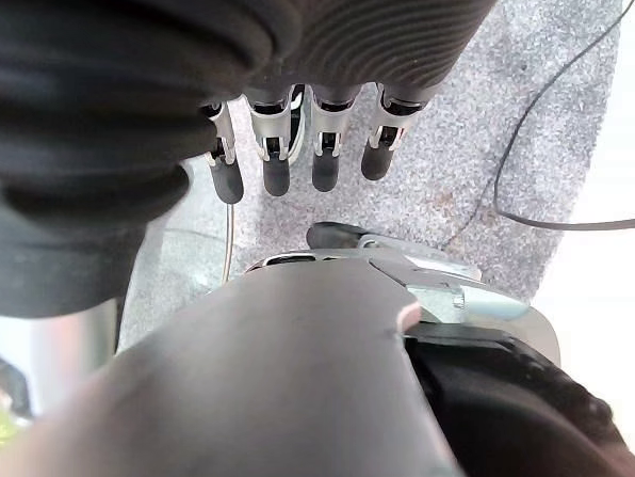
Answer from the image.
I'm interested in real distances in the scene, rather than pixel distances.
(1) Next, the distance between the point at (427, 140) and the point at (510, 149).
Solution: 15.1 centimetres
(2) The point at (45, 369) — depth?
Solution: 6.4 centimetres
(3) How far into the scene is the point at (320, 139), counting from the camera?
Solution: 16.9 centimetres
(4) Need depth of the point at (336, 138) from the camera.
Solution: 16.3 centimetres
